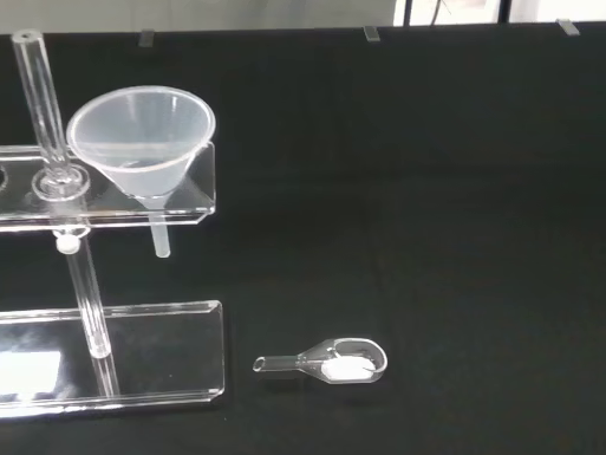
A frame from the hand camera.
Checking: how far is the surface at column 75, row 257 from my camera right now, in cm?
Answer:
49.8 cm.
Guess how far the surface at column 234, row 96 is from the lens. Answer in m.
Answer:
0.882 m.
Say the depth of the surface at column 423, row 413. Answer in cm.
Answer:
56.4 cm.
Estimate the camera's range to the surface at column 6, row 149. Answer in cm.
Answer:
48.4 cm.
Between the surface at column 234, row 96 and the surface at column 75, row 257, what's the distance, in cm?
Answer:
43.1 cm.
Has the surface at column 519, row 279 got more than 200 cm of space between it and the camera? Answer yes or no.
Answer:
No.
